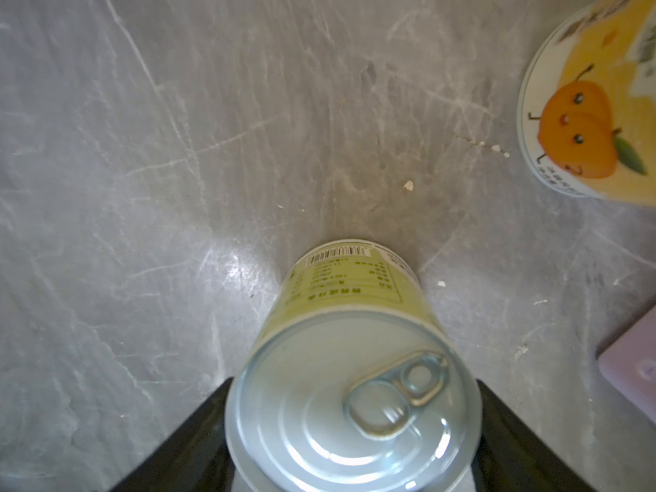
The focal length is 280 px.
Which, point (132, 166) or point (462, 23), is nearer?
point (462, 23)

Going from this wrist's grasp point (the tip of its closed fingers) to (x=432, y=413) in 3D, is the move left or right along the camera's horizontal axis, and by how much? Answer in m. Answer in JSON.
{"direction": "right", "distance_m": 0.021}

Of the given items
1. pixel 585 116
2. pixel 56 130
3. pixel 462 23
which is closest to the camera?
pixel 585 116

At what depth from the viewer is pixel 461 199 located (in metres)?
0.125

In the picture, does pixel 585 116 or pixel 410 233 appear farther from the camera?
pixel 410 233

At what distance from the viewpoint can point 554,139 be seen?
9.8 cm

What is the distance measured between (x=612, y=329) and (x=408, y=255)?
119 mm

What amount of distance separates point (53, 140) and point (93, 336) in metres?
0.092

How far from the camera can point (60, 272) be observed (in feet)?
0.481

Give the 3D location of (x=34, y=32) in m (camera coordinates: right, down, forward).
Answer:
(-0.119, -0.081, 0.118)

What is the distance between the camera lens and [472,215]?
12.7 centimetres

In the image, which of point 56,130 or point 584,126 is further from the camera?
point 56,130

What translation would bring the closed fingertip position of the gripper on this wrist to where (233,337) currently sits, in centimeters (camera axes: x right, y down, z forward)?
(-5.7, -0.2, 5.6)

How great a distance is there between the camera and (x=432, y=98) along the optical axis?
11.5 cm

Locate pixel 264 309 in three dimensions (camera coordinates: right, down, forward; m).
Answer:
(-0.032, 0.031, 0.146)

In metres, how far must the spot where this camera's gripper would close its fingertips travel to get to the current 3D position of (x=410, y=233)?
0.072

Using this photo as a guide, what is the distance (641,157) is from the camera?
0.070 m

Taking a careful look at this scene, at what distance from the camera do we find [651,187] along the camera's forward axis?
74mm

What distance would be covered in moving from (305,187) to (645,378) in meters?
0.178

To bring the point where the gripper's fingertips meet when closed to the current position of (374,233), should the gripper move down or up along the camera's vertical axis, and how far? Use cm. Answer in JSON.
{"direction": "up", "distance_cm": 5.4}

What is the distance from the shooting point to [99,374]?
0.533 ft

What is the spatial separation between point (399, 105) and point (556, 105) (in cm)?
5.8

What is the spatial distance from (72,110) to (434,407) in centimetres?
17.6

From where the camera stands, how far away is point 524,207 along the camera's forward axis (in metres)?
0.124

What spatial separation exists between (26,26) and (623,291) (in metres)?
0.295

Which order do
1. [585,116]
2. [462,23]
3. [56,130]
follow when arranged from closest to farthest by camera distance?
[585,116]
[462,23]
[56,130]

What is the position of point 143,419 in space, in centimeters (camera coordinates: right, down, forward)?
(-10.6, 9.4, 16.9)
